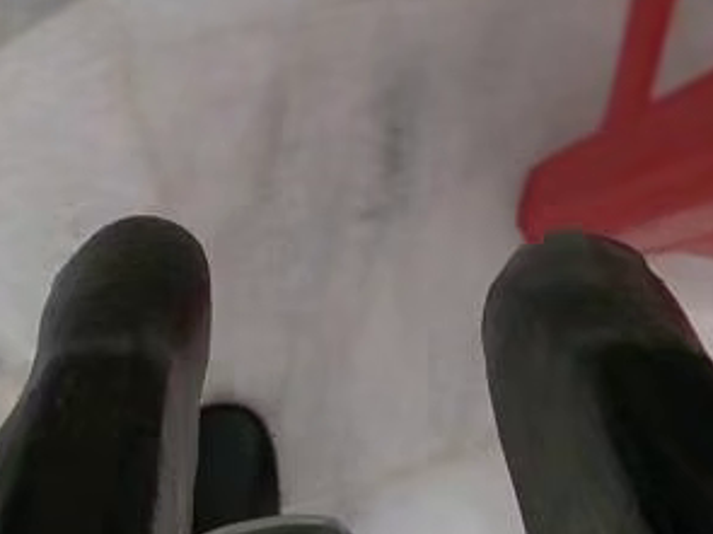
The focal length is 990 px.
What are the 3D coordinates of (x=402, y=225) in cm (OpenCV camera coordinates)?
(3.0, -2.8, 65.5)

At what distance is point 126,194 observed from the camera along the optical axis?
0.631m

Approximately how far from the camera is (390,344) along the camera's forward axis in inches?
25.56

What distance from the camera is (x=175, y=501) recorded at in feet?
0.232

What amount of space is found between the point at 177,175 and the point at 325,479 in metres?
0.222

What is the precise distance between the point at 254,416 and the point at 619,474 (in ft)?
1.882

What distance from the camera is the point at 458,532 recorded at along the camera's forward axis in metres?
0.649

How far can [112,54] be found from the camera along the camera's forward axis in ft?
2.082

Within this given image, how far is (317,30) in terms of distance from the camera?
0.655 m

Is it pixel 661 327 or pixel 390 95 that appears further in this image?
pixel 390 95

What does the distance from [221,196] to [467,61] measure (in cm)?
19.2

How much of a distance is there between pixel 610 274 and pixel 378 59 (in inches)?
23.00

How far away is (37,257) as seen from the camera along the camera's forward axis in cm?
62.0

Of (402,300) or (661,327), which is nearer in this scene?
(661,327)

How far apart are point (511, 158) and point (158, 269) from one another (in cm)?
59.2

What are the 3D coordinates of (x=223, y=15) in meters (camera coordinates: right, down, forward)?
(-0.090, -0.170, 0.646)

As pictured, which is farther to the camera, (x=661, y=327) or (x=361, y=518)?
(x=361, y=518)

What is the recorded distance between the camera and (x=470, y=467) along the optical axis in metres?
0.652

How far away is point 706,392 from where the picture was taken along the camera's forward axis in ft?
0.243

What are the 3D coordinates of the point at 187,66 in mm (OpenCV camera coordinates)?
(-113, -135, 641)

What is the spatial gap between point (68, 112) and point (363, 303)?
0.764 feet
